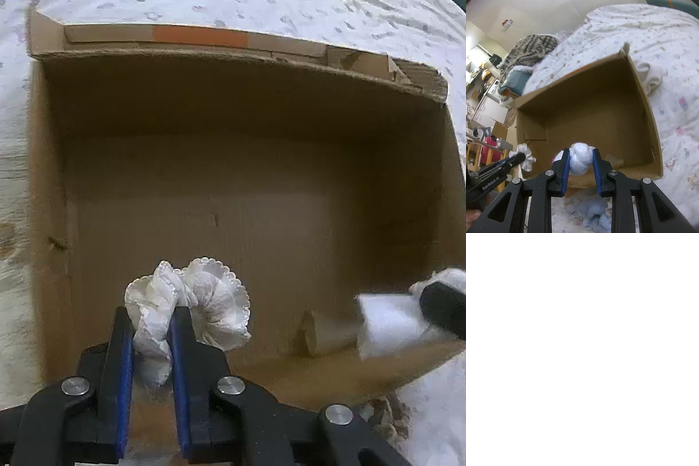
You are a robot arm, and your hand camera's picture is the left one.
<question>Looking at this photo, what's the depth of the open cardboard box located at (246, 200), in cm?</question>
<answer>26.4</answer>
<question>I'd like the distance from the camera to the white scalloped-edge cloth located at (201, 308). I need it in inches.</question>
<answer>4.7</answer>
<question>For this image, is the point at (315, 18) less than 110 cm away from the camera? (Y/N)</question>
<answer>Y</answer>
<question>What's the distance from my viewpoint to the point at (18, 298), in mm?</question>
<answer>206</answer>
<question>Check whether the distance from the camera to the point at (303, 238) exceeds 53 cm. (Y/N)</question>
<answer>N</answer>
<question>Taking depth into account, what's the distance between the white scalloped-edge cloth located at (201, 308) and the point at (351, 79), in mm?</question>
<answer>158</answer>
